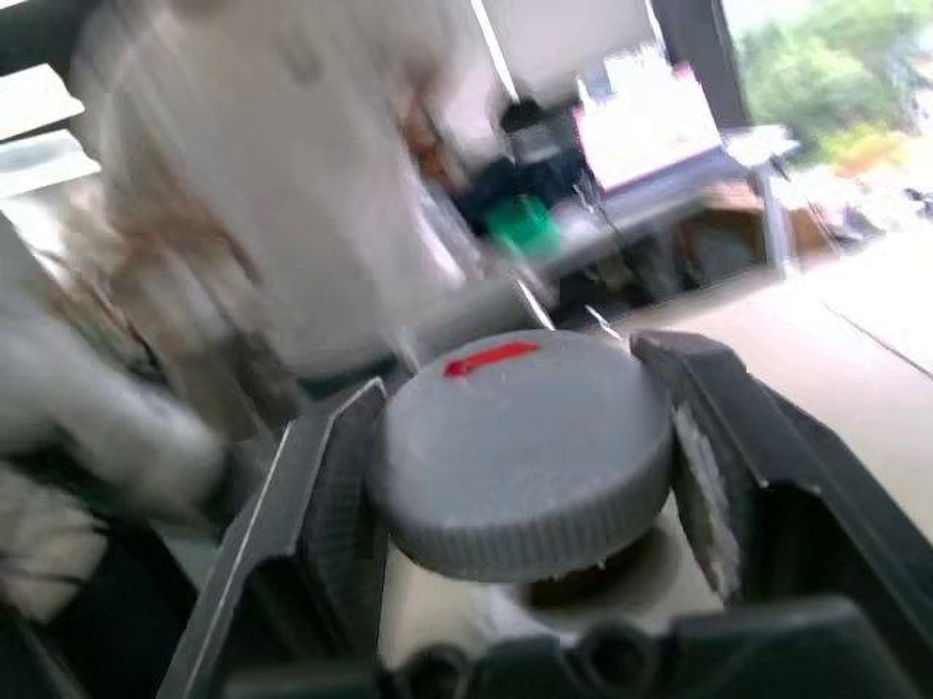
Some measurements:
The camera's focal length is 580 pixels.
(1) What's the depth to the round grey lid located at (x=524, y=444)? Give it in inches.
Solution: 3.2 inches.
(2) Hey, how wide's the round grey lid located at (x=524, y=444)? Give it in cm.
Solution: 4.1 centimeters.
